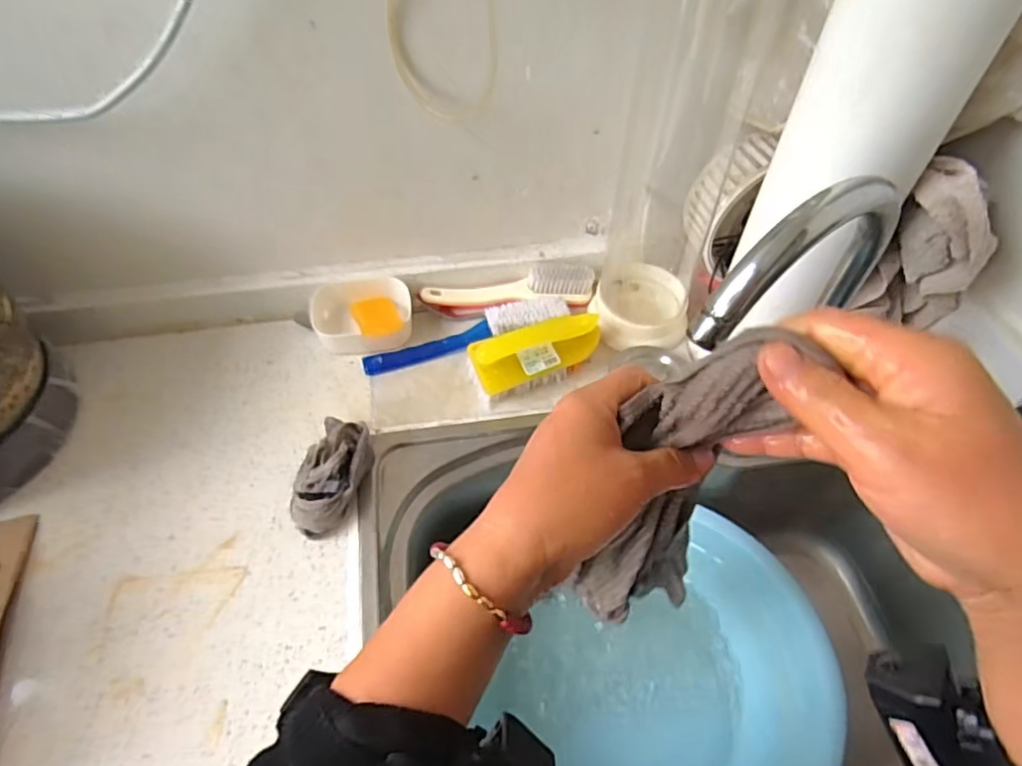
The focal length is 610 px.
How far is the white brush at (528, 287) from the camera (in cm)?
70.3
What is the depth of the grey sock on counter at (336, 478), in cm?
55.7
